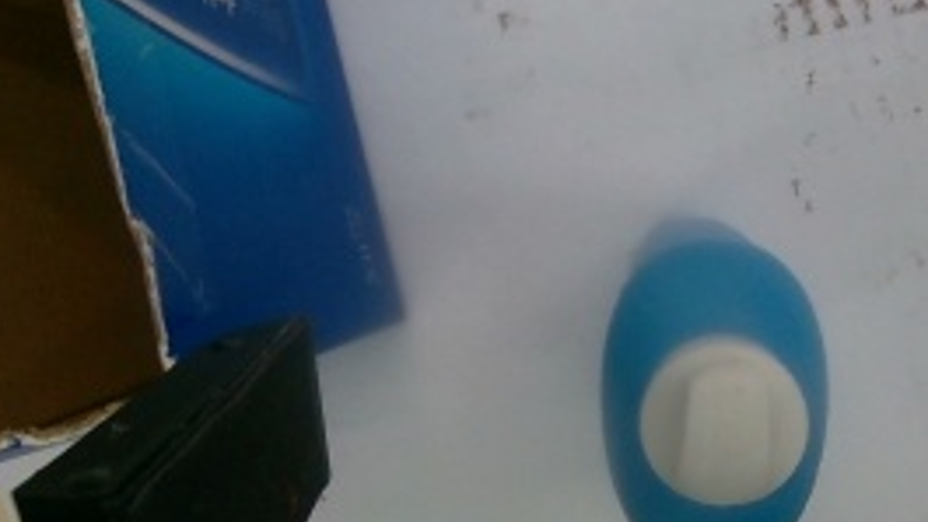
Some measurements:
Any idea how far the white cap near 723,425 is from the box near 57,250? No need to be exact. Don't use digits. Twenty-six centimetres
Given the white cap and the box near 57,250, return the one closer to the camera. The white cap
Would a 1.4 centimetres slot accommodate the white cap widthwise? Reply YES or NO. NO
